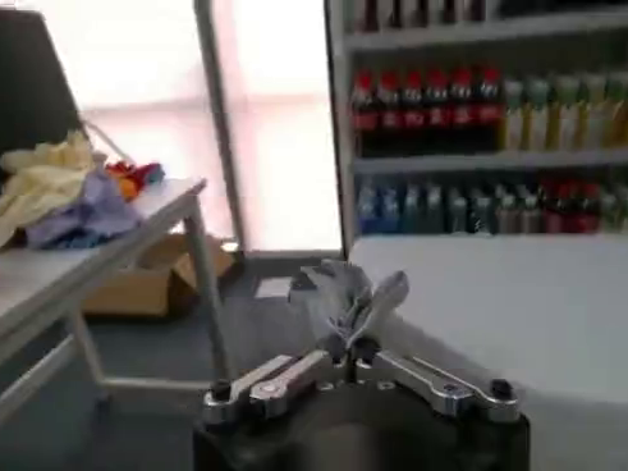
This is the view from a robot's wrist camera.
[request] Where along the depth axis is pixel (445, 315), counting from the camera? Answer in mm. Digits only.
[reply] 442
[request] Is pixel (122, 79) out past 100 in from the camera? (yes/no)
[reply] No.
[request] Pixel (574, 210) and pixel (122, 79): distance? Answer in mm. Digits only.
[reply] 1962
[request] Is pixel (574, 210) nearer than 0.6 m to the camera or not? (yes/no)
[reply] No.
